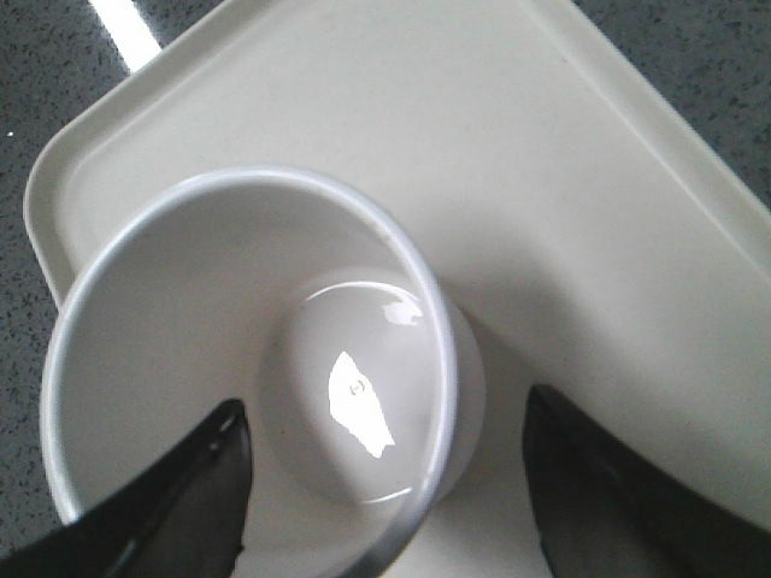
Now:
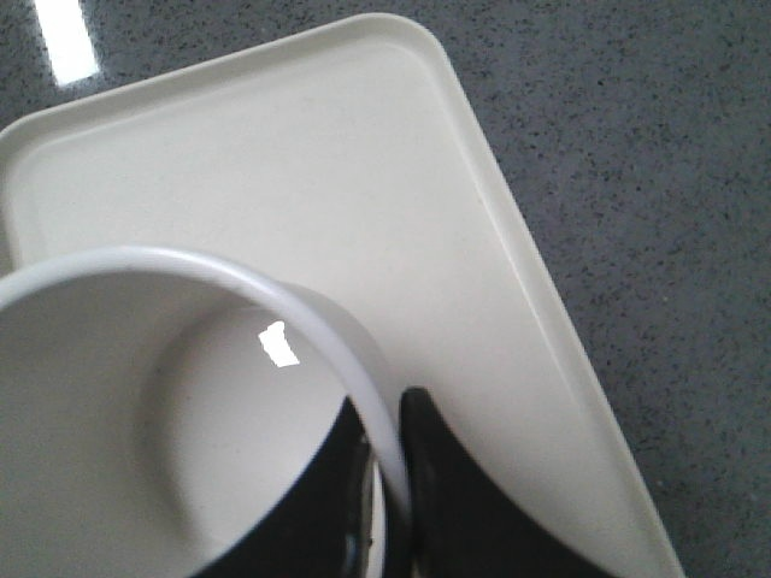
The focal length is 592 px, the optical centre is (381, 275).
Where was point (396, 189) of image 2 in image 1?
[455, 83]
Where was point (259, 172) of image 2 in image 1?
[296, 117]
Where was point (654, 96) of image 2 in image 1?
out of view
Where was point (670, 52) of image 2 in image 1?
out of view
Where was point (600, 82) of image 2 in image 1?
out of view
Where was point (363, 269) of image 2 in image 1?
[438, 189]
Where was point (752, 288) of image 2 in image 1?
out of view
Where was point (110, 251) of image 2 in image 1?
moved
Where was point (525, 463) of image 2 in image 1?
[713, 373]
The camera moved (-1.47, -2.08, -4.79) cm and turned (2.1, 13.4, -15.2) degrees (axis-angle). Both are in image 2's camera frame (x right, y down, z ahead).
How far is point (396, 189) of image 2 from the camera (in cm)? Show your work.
Match in image 1: (455, 83)
Lens distortion: small
With the camera's turn undone = (455, 83) rotated by (-2.1, -13.4, 15.2) degrees = (361, 116)
Disparity in y = 116 - 189 = -73 px
Pixels from centre = 116 - 275 = -159 px
Depth = (focal length * move down - pixels from centre * move ahead) / disparity = (592 * (-2.08) - (-159) * (-4.79)) / (-73) = (-1231.36 - 761.61) / (-73) = -1992.97 / (-73) = 27.3 cm
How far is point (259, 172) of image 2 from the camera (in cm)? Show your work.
Match in image 1: (296, 117)
Lens distortion: small
With the camera's turn undone = (296, 117) rotated by (-2.1, -13.4, 15.2) degrees = (195, 96)
Disparity in y = 96 - 172 = -76 px
Pixels from centre = 96 - 275 = -179 px
Depth = (focal length * move down - pixels from centre * move ahead) / disparity = (592 * (-2.08) - (-179) * (-4.79)) / (-76) = (-1231.36 - 857.41) / (-76) = -2088.77 / (-76) = 27.5 cm
